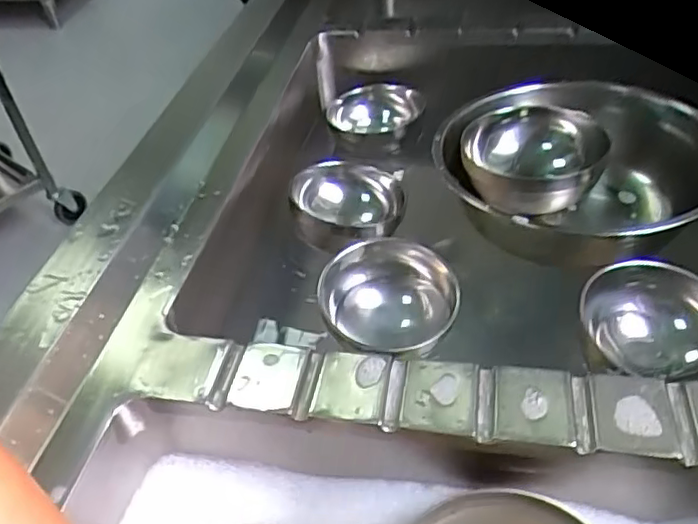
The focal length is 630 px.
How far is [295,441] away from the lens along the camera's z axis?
0.405 metres

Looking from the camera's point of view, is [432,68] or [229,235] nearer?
[229,235]

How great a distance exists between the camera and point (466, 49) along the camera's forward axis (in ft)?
2.538

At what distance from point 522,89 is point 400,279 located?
283 millimetres

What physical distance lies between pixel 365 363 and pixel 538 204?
31.9 centimetres

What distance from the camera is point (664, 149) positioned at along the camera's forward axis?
0.607 m

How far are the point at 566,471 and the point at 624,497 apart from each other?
44mm

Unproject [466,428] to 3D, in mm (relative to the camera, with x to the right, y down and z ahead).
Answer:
(68, 97, 365)

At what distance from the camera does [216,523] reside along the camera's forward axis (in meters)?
0.421

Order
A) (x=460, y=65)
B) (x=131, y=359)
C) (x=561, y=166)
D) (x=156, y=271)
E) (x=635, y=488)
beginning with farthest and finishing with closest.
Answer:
(x=460, y=65) → (x=561, y=166) → (x=156, y=271) → (x=131, y=359) → (x=635, y=488)

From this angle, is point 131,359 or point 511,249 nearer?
point 131,359

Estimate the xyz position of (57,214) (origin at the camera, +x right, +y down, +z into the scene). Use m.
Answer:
(-0.780, -0.127, 1.678)

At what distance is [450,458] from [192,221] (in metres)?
0.275

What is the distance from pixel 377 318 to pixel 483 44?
386 millimetres

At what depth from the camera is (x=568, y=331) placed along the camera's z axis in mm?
637

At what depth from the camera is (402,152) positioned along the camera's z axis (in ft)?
2.425

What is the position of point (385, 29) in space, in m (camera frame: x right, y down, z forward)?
(0.045, -0.288, 0.777)

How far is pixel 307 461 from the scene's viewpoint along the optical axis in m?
0.426

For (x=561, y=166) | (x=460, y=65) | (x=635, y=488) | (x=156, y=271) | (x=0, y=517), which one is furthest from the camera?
(x=460, y=65)

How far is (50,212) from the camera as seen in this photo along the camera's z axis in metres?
1.741

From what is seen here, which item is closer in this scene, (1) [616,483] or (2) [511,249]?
(1) [616,483]

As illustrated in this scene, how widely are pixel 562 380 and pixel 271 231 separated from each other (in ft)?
1.081

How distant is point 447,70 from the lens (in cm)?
83.9
